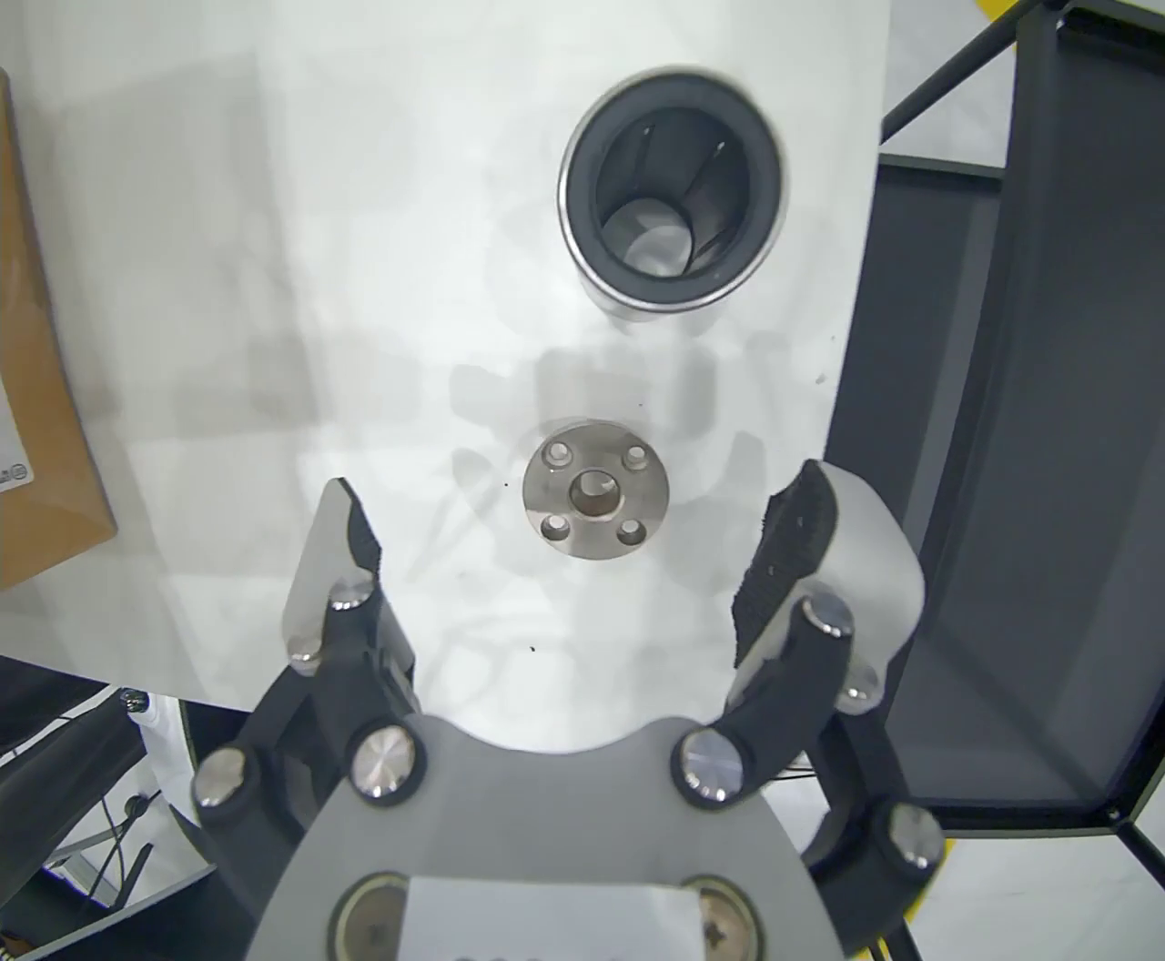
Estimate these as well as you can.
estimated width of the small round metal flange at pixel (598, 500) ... 60 mm.
